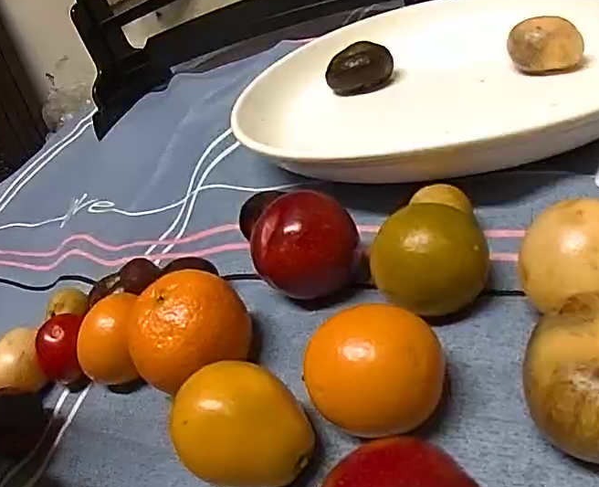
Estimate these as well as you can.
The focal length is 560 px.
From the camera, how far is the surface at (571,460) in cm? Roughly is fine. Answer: 12
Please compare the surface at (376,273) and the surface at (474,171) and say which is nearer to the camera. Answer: surface at (376,273)
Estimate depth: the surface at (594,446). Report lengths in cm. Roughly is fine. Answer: 11
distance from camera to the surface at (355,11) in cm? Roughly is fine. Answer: 57
